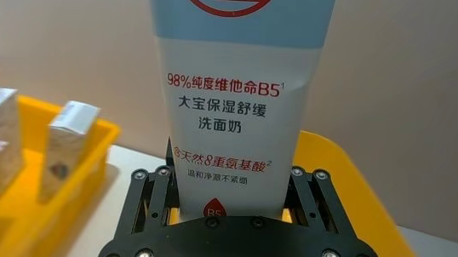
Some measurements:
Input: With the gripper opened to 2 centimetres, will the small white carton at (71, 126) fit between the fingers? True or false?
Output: false
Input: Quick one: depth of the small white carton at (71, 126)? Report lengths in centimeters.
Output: Somewhere near 33.3 centimetres.
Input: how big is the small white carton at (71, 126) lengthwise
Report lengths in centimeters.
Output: Maybe 11.3 centimetres.
